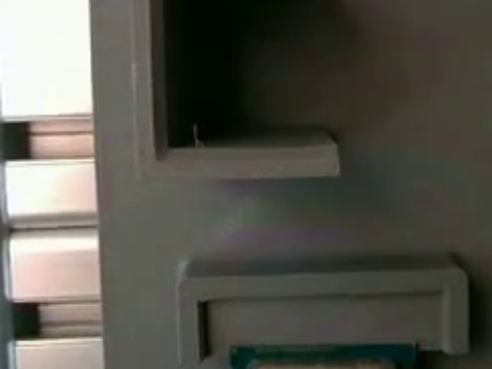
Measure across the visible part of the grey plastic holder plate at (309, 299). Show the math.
Physical span ≈ 5.8 cm
Opposite edges: (178, 312), (466, 310)
Span in the image = √((466 − 178)² + (312 − 310)²) = 288 px
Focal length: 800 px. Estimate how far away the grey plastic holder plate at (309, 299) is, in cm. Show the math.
Depth = focal length × physical span ÷ span in the image = 800 × 5.8 ÷ 288 = 16.1 cm
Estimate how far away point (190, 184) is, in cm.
16.8
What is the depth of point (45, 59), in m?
0.172
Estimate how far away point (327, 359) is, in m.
0.158
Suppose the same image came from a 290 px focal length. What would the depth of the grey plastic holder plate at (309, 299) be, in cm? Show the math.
Depth = focal length × physical span ÷ span in the image = 290 × 5.8 ÷ 288 = 5.8 cm
